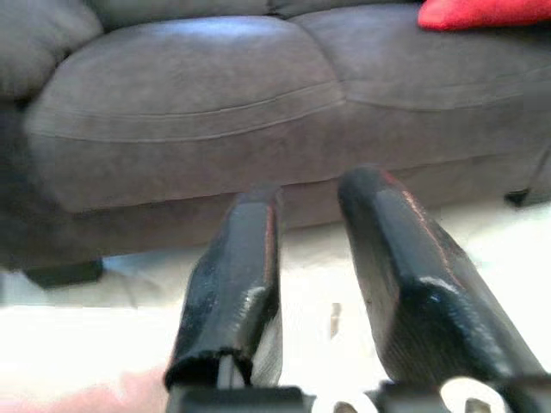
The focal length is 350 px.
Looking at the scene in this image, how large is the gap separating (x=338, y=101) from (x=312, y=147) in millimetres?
91

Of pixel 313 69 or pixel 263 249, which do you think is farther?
pixel 313 69

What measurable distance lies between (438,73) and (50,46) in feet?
2.207

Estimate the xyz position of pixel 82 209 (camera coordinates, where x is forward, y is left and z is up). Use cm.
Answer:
(59.9, 34.1, -2.0)

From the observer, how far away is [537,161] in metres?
0.789

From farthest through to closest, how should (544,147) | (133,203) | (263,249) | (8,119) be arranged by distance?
1. (544,147)
2. (133,203)
3. (8,119)
4. (263,249)

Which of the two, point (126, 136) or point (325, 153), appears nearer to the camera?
point (126, 136)

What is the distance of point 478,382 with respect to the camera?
5.7 cm

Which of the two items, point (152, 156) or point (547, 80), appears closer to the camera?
point (152, 156)

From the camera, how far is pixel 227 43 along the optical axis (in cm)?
61.5

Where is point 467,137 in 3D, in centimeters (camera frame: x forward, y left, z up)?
(67.0, -37.5, 12.0)

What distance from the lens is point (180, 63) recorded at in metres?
0.569

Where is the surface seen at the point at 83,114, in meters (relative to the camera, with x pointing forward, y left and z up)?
(0.517, 0.293, 0.126)

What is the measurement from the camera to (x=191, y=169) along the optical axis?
58.3 centimetres

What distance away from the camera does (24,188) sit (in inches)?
22.15

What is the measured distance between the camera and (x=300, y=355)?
61.5 centimetres

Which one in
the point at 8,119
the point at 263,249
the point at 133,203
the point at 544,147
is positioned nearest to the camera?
the point at 263,249

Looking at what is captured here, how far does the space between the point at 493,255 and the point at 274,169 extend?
1.907 ft

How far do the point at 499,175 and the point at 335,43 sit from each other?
1.610ft

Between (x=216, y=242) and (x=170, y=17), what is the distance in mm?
1003

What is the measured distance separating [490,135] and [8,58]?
82.6 centimetres

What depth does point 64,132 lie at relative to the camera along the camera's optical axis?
51.4cm

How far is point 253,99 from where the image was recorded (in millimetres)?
560
